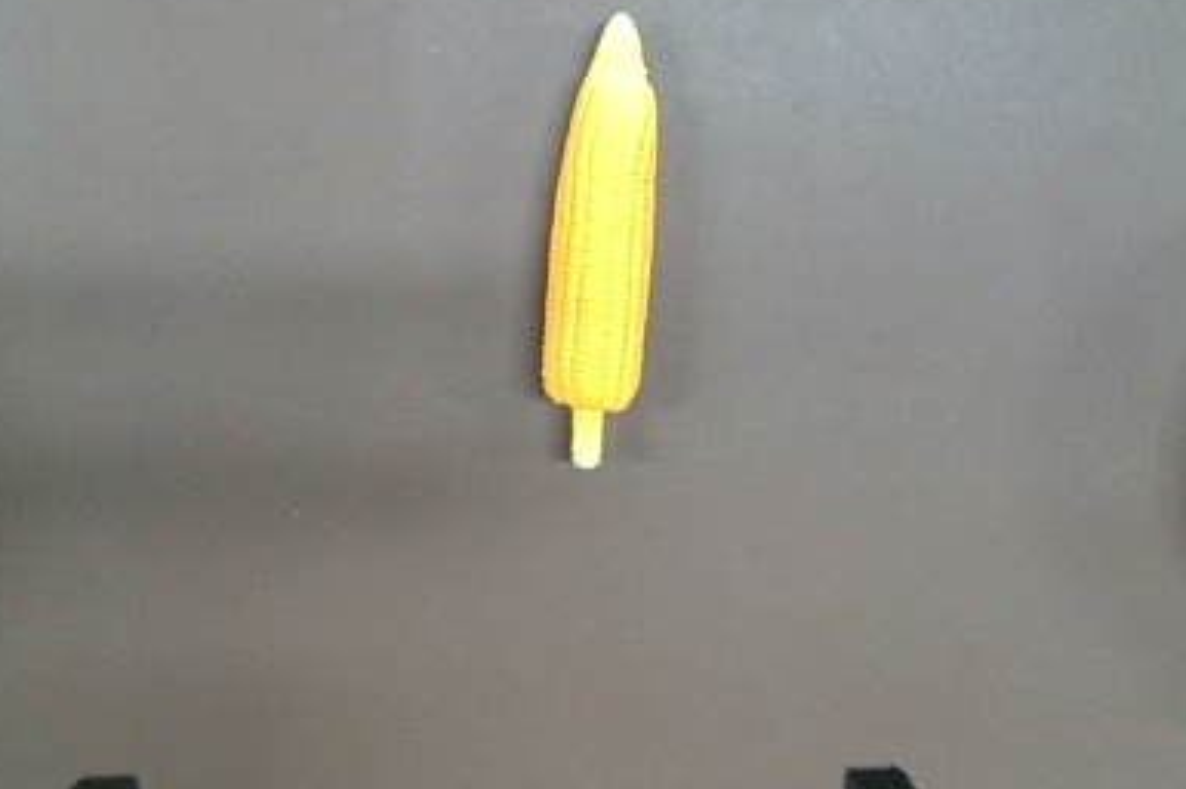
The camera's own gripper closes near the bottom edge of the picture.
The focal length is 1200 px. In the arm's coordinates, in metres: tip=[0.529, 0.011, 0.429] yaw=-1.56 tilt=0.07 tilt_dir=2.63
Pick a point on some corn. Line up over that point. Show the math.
Corn: pixel (605, 241)
Spot straight below the gripper: (574, 336)
Offset right in the image: about 0.014 m
Offset up in the image: about 0.043 m
Image right, in the arm's axes = (cos(yaw), sin(yaw)) = (cos(-1.56), sin(-1.56)) = (0.011, -1.000)
Image up, in the arm's axes = (-sin(yaw), cos(yaw)) = (1.000, 0.011)
Move = offset right * image right + offset up * image up = 0.014 * (0.011, -1.000) + 0.043 * (1.000, 0.011) = (0.043, -0.014) m
Goal = tip + move = (0.529, 0.011) + (0.043, -0.014) = (0.572, -0.003) m
Length of the move = sqrt(0.043^2 + (-0.014)^2) = 0.045 m
Lined up to begin with (within 0.02 m)? 0.045 >= 0.02, so no
